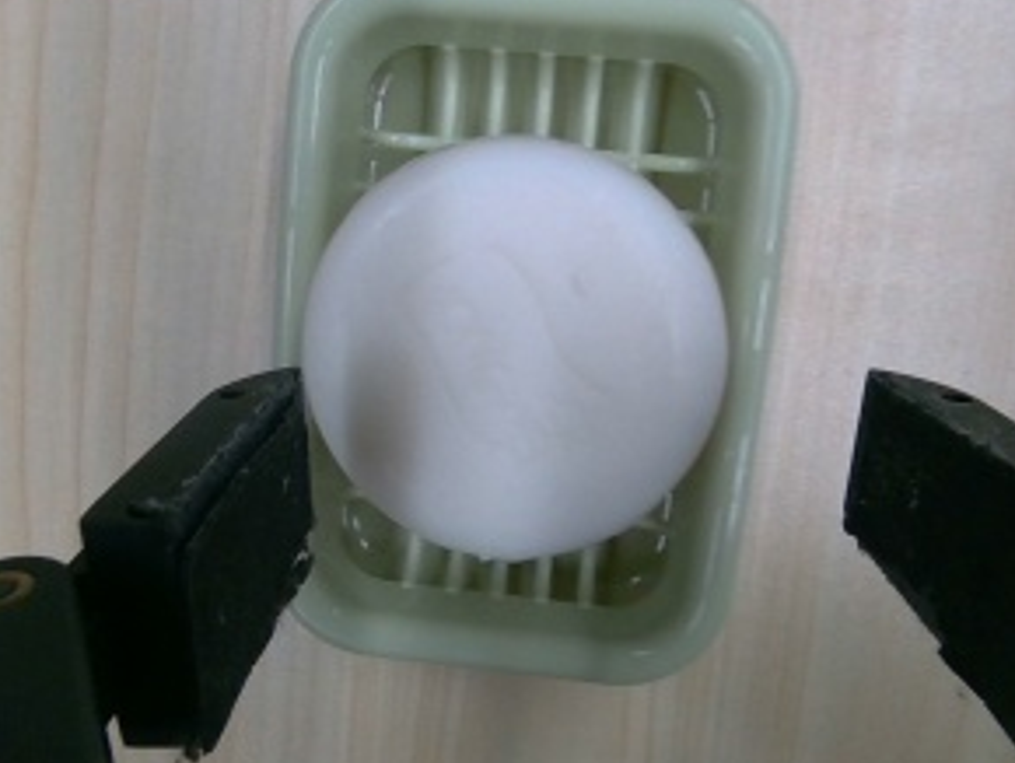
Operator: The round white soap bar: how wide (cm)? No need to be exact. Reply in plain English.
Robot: Maybe 6 cm.
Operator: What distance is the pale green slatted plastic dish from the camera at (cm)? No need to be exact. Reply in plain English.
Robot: It's about 14 cm away.
